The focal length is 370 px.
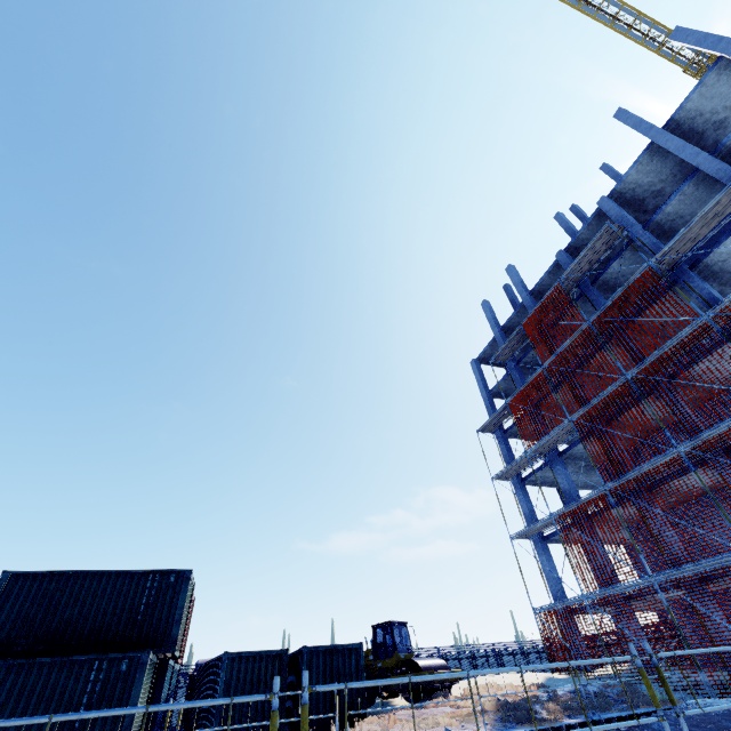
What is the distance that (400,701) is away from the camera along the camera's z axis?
57.6 feet

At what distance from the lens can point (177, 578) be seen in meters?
14.0

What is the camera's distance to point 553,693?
1409 cm

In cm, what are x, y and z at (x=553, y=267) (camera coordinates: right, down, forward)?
(1395, -725, 2714)

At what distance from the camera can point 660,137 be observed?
803 inches

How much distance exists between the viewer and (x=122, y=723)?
10.4m

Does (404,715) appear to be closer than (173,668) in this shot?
Yes

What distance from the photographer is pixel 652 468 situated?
16.3 metres

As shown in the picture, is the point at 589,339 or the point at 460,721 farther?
the point at 589,339

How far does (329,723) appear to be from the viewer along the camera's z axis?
12992mm

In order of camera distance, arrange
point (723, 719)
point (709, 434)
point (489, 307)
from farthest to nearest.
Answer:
point (489, 307)
point (709, 434)
point (723, 719)

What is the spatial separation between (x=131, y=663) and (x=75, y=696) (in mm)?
1385

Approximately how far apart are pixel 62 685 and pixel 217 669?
5.08 m

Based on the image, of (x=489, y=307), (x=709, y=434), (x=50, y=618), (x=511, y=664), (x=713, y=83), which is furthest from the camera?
(x=489, y=307)

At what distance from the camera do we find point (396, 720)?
40.8ft

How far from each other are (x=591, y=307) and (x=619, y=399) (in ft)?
30.2

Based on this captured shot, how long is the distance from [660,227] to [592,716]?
75.7 feet

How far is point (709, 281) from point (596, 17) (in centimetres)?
3306

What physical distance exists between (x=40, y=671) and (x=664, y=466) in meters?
24.3

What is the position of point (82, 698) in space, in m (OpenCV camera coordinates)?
(-8.09, 9.53, 10.46)

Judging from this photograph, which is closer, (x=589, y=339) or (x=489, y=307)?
(x=589, y=339)

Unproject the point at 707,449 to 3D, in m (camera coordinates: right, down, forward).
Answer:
(13.57, 3.33, 14.50)

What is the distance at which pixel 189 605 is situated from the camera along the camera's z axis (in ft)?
50.4
